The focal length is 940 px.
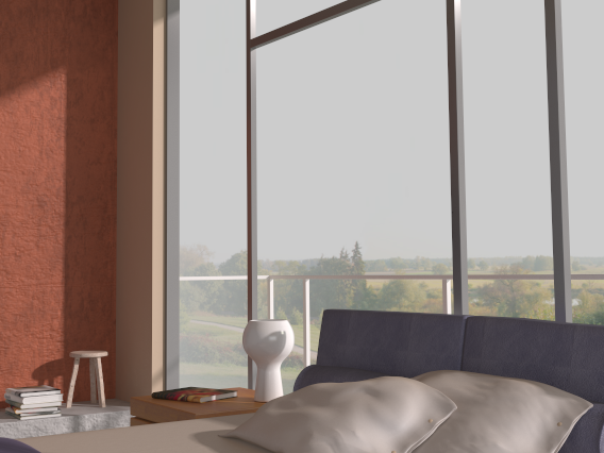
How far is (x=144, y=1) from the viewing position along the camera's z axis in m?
6.20

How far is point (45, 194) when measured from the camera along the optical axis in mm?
6224

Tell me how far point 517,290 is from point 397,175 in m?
3.94

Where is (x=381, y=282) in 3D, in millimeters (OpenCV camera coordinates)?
(1905, 1335, 22693)

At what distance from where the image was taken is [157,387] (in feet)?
19.7

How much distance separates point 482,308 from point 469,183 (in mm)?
3003

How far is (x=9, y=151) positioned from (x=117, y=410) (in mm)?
1804

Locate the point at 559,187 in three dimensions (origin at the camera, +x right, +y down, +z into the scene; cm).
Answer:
(94, -14, 343)

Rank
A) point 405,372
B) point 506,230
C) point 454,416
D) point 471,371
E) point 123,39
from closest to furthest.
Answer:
point 454,416, point 471,371, point 405,372, point 123,39, point 506,230

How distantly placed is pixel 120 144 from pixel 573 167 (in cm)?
1768

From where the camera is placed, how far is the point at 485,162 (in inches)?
888

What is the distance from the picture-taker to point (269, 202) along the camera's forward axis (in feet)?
75.6

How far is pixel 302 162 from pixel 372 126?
193 centimetres

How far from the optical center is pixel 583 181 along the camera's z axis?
2232 centimetres

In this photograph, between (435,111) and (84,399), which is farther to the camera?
(435,111)

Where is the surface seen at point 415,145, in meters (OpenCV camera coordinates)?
(2.75, -1.97, 22.77)

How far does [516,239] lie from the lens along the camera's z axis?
73.6ft

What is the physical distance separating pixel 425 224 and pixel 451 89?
62.2 ft

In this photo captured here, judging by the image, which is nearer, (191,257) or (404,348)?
(404,348)

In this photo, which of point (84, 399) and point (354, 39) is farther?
point (354, 39)

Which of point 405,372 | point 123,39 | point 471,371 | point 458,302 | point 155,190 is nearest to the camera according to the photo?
point 471,371

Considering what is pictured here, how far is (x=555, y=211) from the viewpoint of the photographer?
344 centimetres

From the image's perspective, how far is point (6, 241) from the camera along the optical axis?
6075mm
